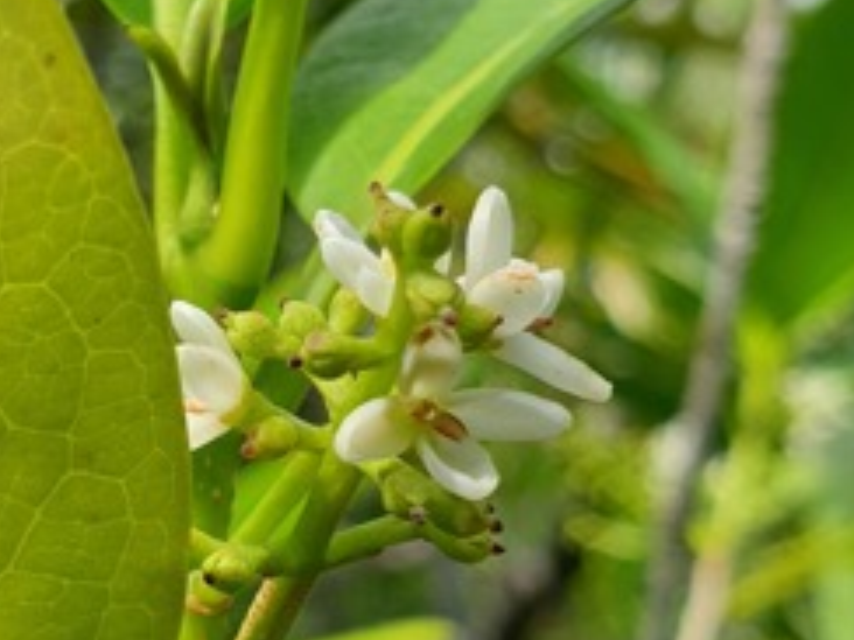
> I'm about to grab the flower cluster at 400,351. How wide is it in cm? Leave out the unit.
2.1
> Tell me how long the white flower at 446,421 is, end to end. I need it in cm. Leave out the unit.
1.1
> Looking at this photo, what's the depth of the white flower at 446,421 in cm? Leave out the unit.
15.7
